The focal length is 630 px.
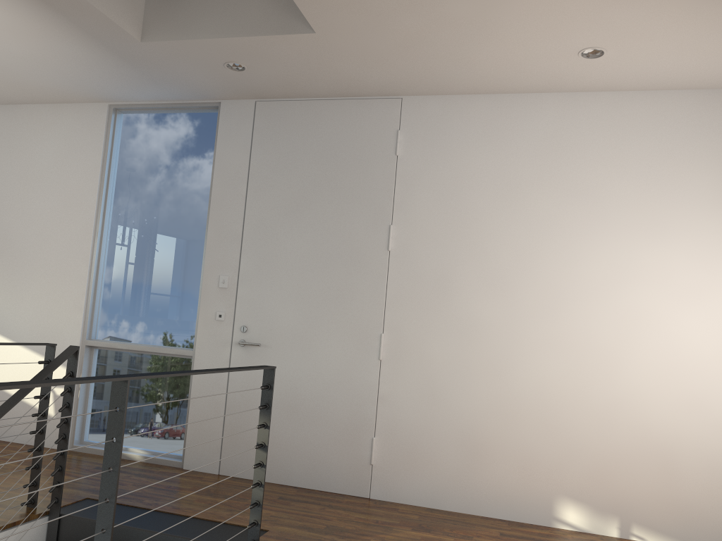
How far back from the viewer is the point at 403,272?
3.38m

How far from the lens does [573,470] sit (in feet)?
10.0

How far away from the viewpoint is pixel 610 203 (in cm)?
313

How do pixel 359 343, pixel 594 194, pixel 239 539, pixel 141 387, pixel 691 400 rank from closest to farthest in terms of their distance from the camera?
pixel 239 539, pixel 691 400, pixel 594 194, pixel 359 343, pixel 141 387

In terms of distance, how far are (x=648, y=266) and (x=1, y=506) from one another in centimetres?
314

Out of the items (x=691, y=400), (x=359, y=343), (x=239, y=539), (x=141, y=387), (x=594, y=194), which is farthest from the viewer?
(x=141, y=387)

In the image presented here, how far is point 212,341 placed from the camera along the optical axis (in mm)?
3641

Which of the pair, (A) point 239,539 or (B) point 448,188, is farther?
(B) point 448,188

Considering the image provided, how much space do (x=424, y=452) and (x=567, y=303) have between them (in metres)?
1.06

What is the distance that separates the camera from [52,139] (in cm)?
408

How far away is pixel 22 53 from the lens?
333 centimetres

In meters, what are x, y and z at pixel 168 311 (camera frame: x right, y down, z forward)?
(-1.18, 0.15, 3.81)

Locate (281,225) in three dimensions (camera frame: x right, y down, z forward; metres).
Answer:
(-0.46, -0.36, 3.59)

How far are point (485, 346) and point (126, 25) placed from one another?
2.35 meters

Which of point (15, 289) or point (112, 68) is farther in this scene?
point (15, 289)

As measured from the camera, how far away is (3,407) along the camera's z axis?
2378 millimetres

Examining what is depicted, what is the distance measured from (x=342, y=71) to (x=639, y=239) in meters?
1.72

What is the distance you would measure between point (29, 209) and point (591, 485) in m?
3.75

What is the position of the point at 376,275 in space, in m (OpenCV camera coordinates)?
(0.08, -0.06, 3.41)

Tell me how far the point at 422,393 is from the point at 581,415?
79 centimetres

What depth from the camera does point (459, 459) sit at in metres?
3.21

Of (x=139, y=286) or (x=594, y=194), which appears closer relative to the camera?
(x=594, y=194)

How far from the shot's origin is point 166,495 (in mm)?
3051
